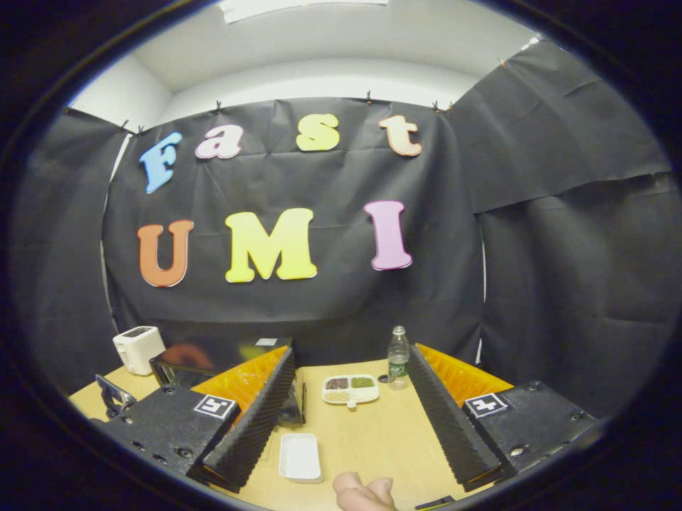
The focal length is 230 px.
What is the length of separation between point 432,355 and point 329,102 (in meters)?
1.26

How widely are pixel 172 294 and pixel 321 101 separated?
1.22 metres

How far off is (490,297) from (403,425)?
2.386 feet

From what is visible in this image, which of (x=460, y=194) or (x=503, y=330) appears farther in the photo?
(x=460, y=194)

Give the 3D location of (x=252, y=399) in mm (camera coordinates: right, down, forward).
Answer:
(-41, 74, 80)

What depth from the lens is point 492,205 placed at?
2.559ft

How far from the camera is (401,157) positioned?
93.3cm

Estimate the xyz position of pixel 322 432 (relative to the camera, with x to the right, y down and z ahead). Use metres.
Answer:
(-0.044, 0.440, 0.355)

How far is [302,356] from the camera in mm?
822

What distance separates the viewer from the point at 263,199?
86.6 cm

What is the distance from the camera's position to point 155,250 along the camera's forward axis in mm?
708

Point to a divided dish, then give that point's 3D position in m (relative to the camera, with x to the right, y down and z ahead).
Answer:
[350,387], at (0.024, 0.425, 0.549)

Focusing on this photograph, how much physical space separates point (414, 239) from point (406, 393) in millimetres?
655

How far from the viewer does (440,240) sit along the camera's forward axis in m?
0.90

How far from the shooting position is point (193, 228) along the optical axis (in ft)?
2.54

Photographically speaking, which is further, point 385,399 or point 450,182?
point 450,182

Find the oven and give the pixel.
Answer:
(190,365)

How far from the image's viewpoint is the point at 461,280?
87.4 cm

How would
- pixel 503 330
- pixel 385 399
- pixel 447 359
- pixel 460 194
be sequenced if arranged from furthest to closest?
pixel 460 194 → pixel 503 330 → pixel 385 399 → pixel 447 359
